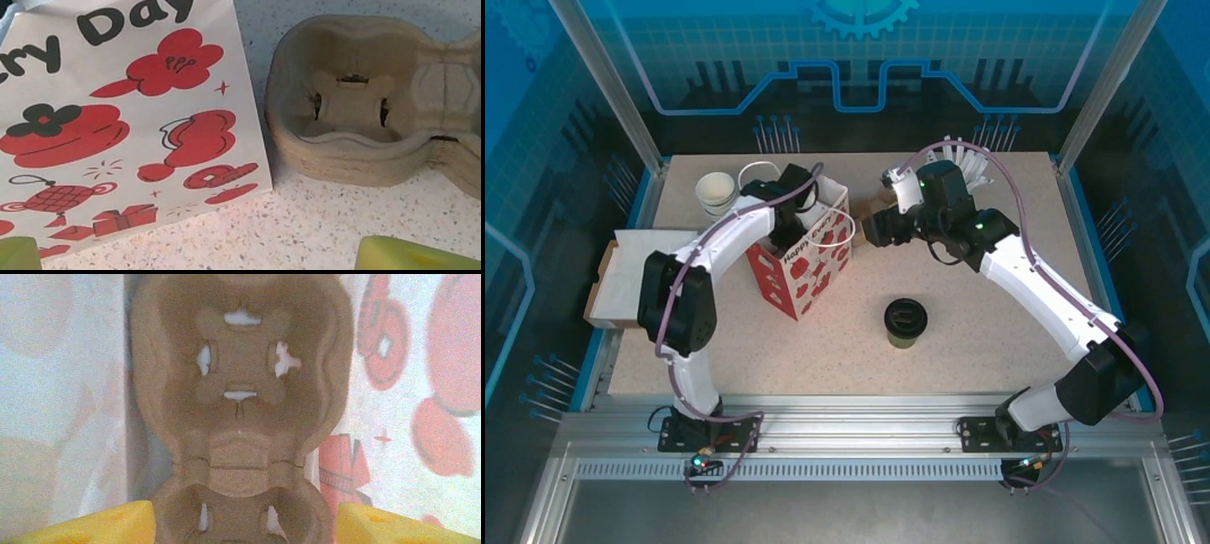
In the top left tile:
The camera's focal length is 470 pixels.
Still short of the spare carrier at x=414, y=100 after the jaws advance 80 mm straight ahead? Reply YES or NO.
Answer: YES.
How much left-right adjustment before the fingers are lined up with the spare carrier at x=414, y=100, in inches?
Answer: right 5.3
